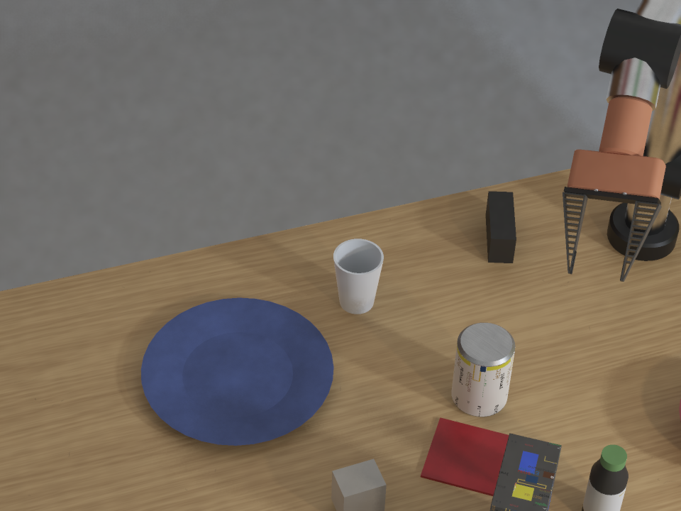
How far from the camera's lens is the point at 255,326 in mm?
2066

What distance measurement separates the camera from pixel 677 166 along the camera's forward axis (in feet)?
6.78

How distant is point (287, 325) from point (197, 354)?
13.0 cm

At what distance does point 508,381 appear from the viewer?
194.9 cm

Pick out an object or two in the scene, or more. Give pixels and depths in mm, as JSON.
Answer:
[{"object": "cup", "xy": [357, 274], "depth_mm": 2025}, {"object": "plate", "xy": [237, 371], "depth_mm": 2014}]

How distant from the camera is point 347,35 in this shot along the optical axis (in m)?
3.71

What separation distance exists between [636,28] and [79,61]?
210.1cm

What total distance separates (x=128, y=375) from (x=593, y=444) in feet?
2.03

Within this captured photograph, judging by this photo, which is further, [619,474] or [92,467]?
[92,467]

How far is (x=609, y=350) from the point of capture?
2.06 meters

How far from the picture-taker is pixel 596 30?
3746 millimetres

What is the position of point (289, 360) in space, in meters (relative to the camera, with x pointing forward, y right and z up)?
(2.030, -0.068, -0.141)

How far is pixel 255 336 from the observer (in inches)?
81.06

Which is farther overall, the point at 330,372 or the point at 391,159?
the point at 391,159

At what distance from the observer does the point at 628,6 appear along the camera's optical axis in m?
3.82

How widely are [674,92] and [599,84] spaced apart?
1.63 meters

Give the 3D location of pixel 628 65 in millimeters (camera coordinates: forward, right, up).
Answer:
(1768, 338, 222)
